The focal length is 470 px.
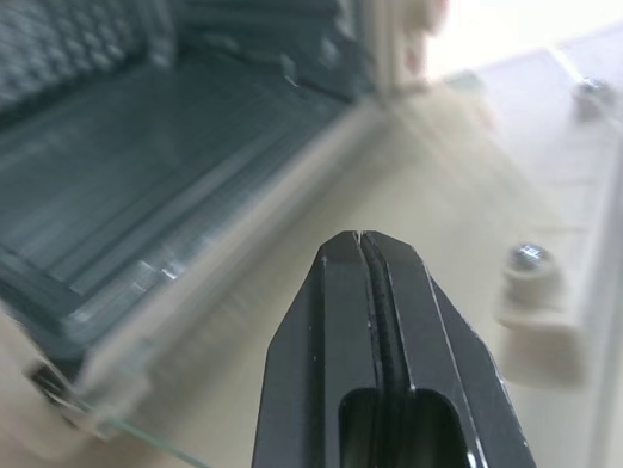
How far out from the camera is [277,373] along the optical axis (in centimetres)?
6.3

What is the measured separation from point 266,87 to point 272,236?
5.47 inches

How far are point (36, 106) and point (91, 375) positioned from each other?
0.815 feet

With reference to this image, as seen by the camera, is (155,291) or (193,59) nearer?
(155,291)

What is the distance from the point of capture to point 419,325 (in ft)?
0.22

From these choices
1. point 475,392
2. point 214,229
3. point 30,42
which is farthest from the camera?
point 30,42

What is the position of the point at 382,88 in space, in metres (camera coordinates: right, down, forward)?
(0.047, -0.095, 0.304)

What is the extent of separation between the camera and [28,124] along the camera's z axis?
0.33 metres

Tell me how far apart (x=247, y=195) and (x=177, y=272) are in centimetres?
5.7

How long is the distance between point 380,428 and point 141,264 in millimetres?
169

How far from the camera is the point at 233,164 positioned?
0.26 metres

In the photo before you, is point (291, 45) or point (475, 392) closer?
point (475, 392)

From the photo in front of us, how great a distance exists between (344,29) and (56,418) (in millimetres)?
257

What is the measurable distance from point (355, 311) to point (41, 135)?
0.32 m

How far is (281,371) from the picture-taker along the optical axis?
63 mm

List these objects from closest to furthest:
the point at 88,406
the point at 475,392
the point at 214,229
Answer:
the point at 475,392, the point at 88,406, the point at 214,229

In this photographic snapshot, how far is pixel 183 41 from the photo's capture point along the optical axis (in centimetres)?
38.7

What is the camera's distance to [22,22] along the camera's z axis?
0.32m

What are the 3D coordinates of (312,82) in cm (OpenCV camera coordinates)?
(0.1, -10.6, 32.6)

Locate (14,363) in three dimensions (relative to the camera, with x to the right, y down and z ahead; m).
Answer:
(-0.092, 0.040, 0.149)

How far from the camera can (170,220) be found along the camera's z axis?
0.23m

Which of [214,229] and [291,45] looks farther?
[291,45]

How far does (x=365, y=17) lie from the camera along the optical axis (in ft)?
0.92
